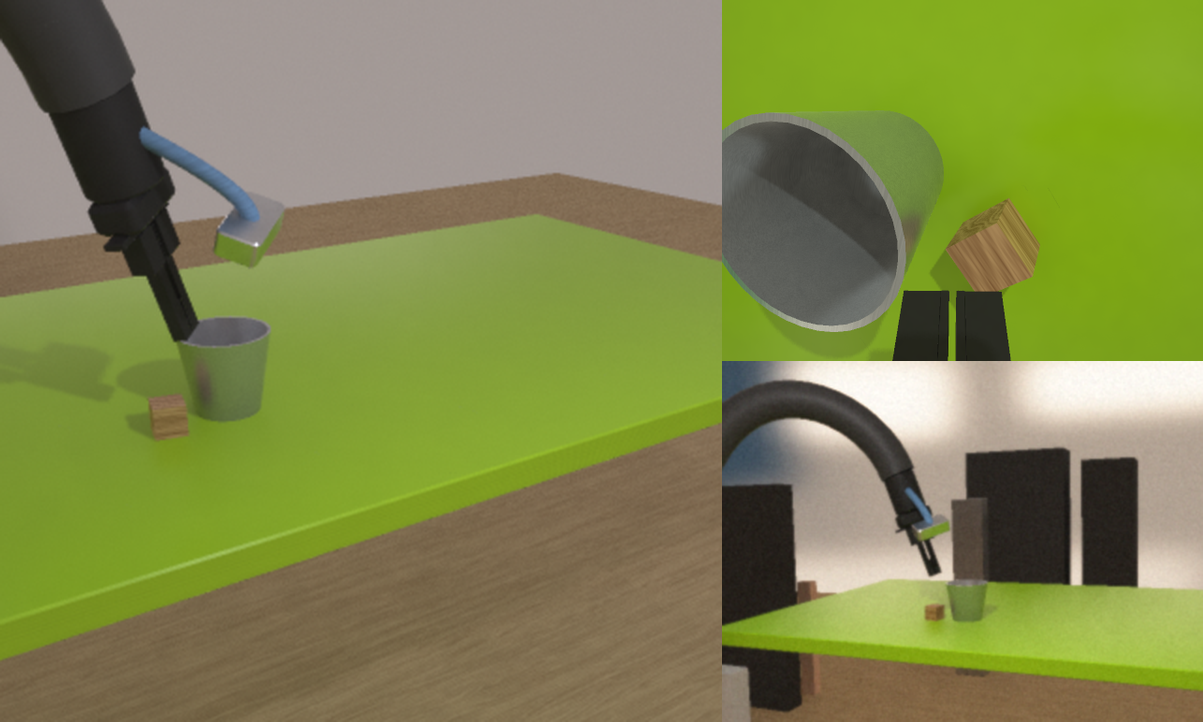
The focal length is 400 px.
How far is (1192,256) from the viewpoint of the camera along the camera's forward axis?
190 mm

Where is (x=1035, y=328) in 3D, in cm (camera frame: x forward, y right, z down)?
(23.0, 4.1, 8.4)

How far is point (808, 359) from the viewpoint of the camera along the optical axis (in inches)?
11.71

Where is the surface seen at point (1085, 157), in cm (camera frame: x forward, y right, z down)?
(18.9, 5.8, -1.1)

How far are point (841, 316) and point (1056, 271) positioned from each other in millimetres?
111

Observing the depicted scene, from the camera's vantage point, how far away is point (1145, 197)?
0.188m

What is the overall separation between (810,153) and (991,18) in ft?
0.360

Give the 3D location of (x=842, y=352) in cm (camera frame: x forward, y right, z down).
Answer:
(28.5, -8.5, 12.2)

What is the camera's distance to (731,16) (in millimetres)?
219

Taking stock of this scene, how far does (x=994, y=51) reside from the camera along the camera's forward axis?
18.5cm

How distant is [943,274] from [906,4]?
0.147 metres

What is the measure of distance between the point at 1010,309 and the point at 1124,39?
5.97 inches

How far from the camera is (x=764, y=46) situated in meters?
0.219

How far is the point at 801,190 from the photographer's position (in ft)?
0.667

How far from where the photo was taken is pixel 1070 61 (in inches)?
6.96

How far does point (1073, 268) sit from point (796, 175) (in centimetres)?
14.9

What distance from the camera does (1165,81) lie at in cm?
16.9

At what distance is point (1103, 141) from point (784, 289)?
6.18 inches
